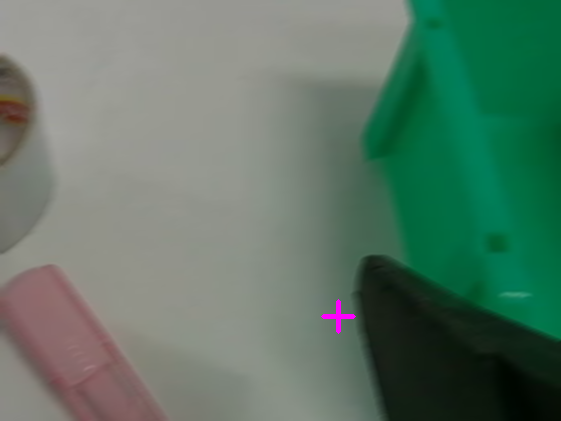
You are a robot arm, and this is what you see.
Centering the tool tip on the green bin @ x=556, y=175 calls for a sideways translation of 6.9 inches to the right.
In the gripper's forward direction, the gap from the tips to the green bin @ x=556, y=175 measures 4.3 inches.
